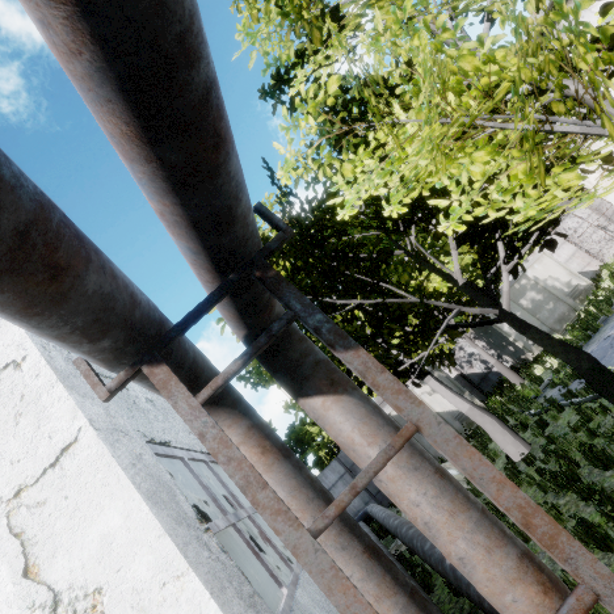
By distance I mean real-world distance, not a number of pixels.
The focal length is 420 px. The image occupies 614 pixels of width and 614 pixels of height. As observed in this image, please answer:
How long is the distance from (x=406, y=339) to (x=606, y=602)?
6062 millimetres

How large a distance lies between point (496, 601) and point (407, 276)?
25.9 feet

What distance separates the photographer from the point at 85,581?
3333 millimetres

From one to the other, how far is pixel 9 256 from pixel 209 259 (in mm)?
1321

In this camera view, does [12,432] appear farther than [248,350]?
Yes

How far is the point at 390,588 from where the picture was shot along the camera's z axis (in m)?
3.69

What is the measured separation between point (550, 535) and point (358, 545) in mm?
1942

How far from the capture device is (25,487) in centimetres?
361

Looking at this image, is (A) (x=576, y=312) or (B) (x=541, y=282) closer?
(A) (x=576, y=312)

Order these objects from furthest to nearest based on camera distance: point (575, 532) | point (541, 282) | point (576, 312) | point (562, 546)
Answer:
point (541, 282) > point (576, 312) > point (575, 532) > point (562, 546)

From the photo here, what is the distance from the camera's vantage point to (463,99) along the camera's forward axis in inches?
173

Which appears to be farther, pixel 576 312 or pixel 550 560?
pixel 576 312

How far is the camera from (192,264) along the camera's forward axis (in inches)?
114

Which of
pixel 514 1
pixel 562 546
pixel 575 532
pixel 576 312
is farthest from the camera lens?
pixel 576 312

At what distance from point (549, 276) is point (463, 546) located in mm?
23470

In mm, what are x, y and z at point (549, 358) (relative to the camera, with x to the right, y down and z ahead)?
(10395, 2261, 19579)

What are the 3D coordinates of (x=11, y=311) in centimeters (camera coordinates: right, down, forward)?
(-133, 2, 175)

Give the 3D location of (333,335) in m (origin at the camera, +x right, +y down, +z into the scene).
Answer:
(0.16, 0.18, 2.77)

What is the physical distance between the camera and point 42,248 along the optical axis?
5.36ft

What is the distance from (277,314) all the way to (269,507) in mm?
2156

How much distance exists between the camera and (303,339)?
456cm

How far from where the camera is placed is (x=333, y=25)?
3305 mm

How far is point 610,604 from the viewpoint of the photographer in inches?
87.5
